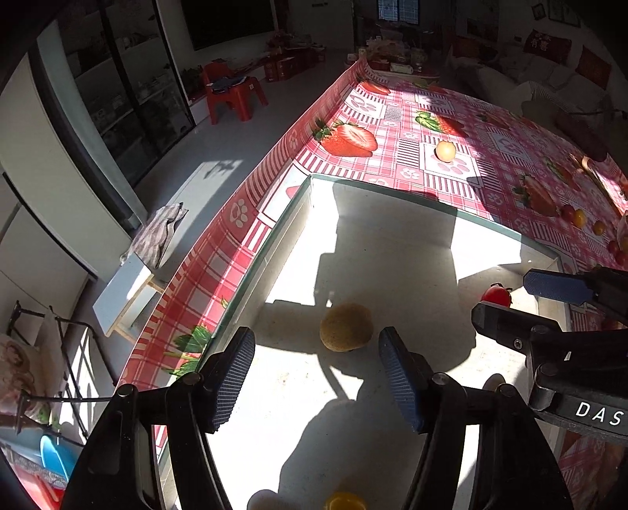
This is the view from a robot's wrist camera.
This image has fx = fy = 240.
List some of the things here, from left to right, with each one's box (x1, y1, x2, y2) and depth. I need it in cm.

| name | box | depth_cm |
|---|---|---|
| red plastic stool | [202, 62, 268, 124] | 141.9 |
| white tray | [208, 175, 570, 510] | 10.9 |
| red box | [264, 60, 280, 82] | 211.8 |
| red box | [276, 57, 297, 80] | 216.3 |
| yellow round fruit | [320, 303, 374, 352] | 11.6 |
| yellow round fruit | [435, 140, 456, 163] | 21.4 |

